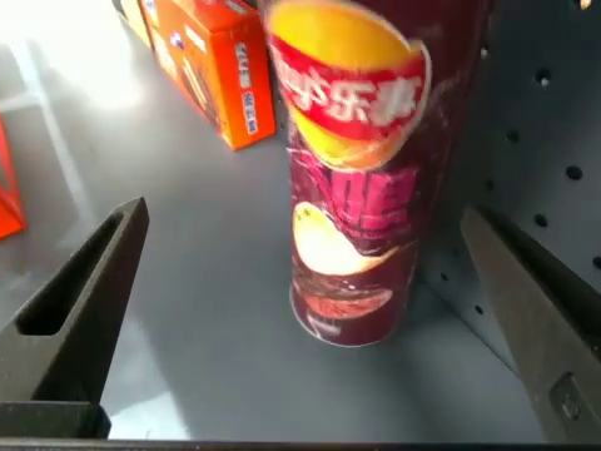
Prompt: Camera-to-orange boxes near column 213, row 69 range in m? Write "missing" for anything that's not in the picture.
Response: In this image, the depth of the orange boxes near column 213, row 69 is roughly 0.284m.

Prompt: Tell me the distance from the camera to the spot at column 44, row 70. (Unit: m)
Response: The spot at column 44, row 70 appears at a camera distance of 0.420m.

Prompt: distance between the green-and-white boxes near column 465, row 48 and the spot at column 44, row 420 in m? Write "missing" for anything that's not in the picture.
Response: missing

